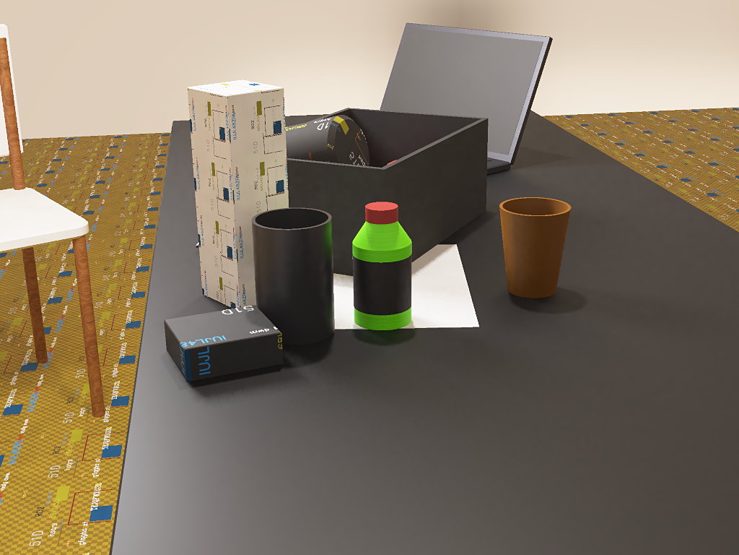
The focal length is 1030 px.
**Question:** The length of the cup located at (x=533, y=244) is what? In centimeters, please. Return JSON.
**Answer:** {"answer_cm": 10.5}

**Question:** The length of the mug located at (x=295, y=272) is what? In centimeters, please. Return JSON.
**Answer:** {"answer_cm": 12.8}

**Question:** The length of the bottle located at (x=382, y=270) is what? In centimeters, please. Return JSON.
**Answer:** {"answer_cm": 11.8}

